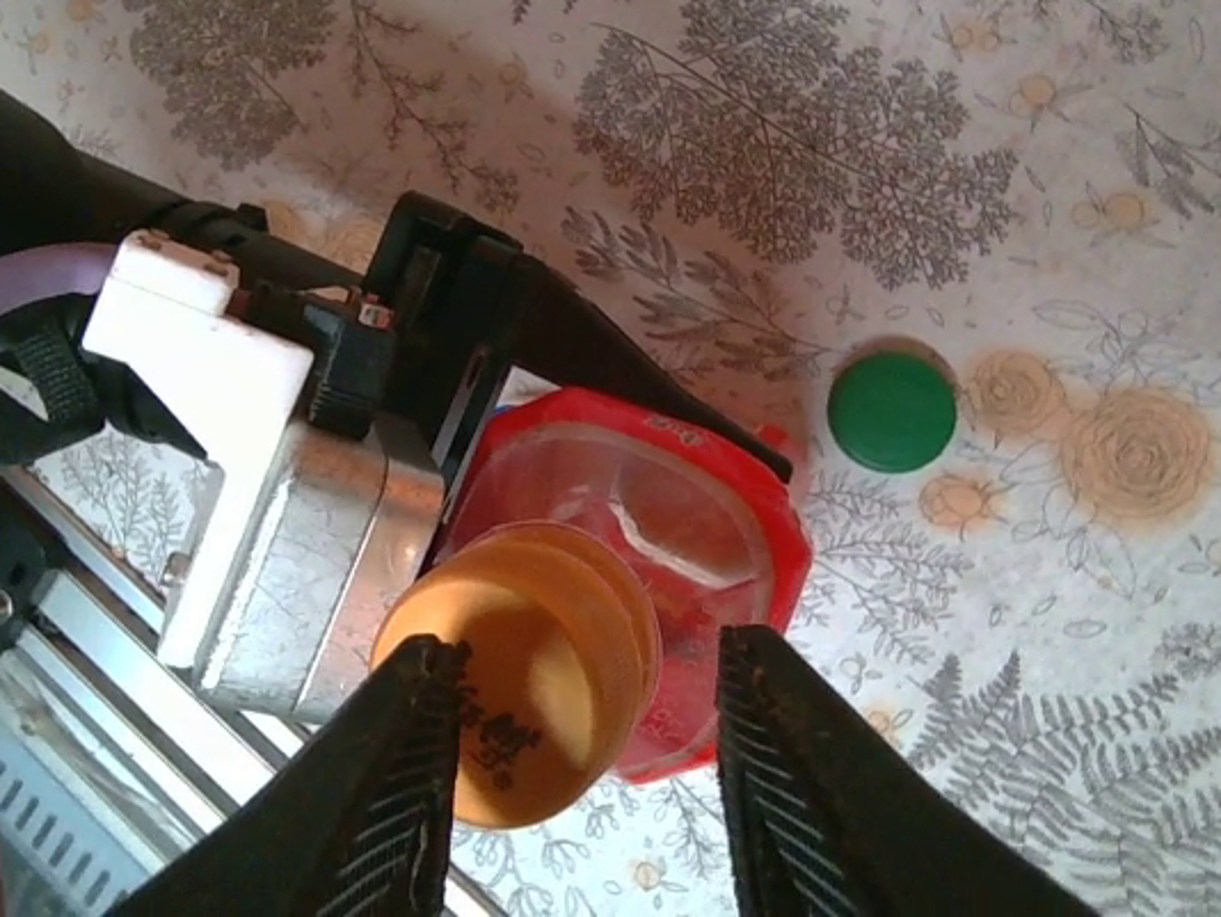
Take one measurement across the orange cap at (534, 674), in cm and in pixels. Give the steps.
Actual span ≈ 2.9 cm
Edge pixels: (463, 549), (595, 781)
Span in the image = √((595 − 463)² + (781 − 549)²) = 267 px
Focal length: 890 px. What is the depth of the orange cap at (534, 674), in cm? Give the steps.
Depth = focal length × actual span ÷ span in the image = 890 × 2.9 ÷ 267 = 9.7 cm
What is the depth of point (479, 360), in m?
0.181
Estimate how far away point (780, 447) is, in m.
0.305
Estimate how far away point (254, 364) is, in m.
0.124
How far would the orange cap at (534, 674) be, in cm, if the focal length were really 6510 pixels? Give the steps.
Depth = focal length × actual span ÷ span in the image = 6510 × 2.9 ÷ 267 = 70.7 cm
